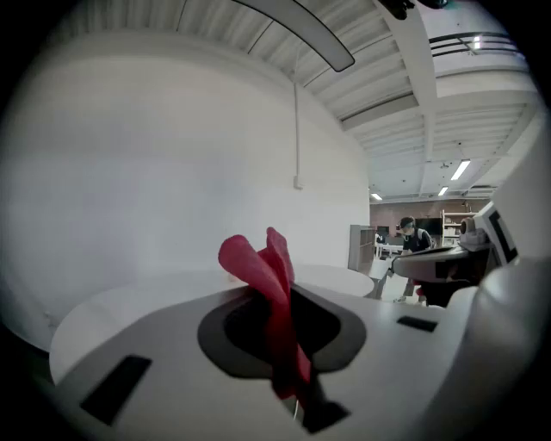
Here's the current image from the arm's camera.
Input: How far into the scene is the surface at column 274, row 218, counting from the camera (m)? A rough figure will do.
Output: 0.82 m
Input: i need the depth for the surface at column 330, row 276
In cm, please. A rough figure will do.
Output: 63 cm
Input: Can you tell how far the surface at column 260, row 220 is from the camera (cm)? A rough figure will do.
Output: 76 cm
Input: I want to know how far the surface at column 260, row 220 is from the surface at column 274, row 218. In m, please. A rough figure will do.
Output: 0.10 m
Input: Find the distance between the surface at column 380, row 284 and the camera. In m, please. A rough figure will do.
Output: 1.08 m
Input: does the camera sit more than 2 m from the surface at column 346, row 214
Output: nope
